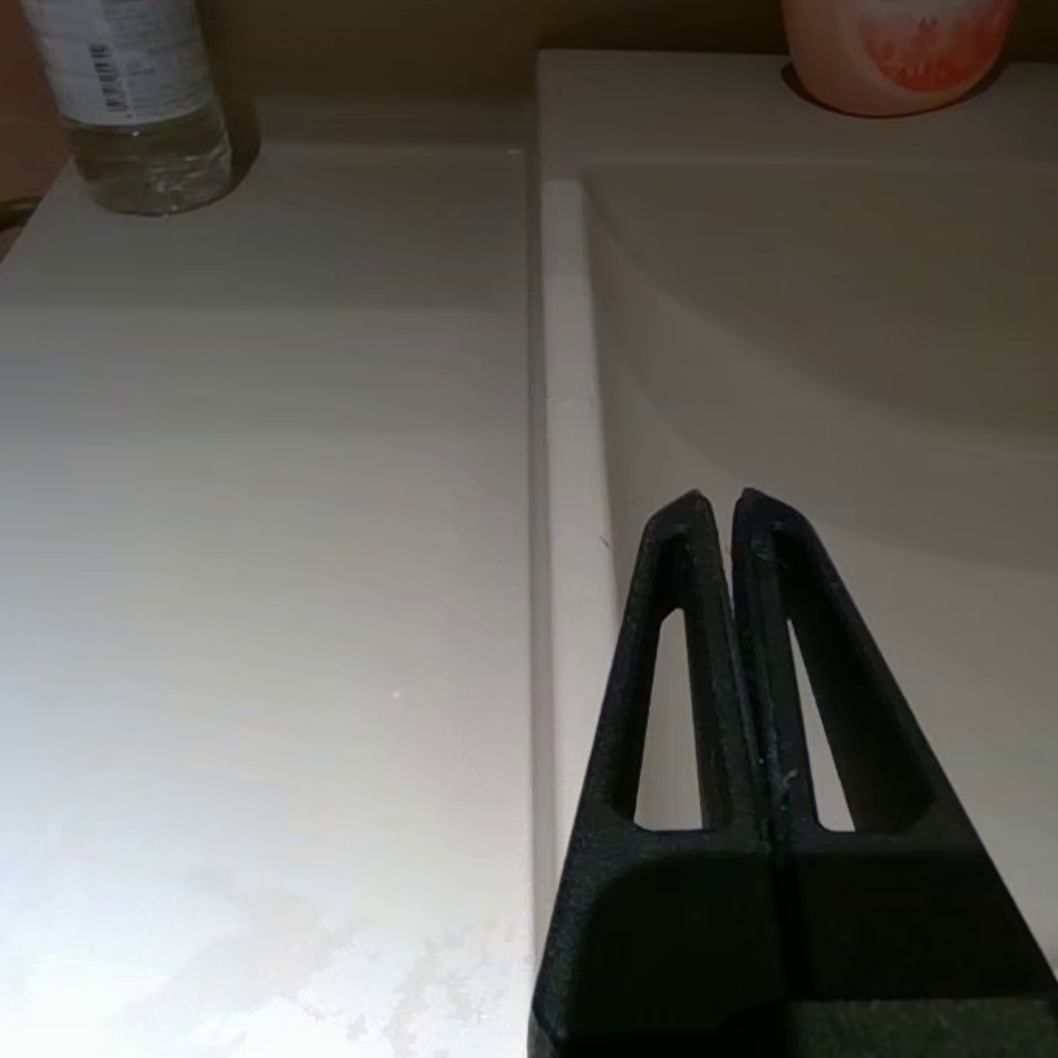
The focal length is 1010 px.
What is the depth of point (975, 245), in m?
0.42
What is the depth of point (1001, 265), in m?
0.43
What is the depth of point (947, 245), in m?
0.42
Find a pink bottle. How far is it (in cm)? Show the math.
Location: (889, 56)
Opposite edges: (792, 58), (996, 58)
Apparent size = 996 - 792 = 204 px
Real size ≈ 9.0 cm
Depth = focal length * real size / apparent size = 1010 * 9.0 / 204 = 44.6 cm
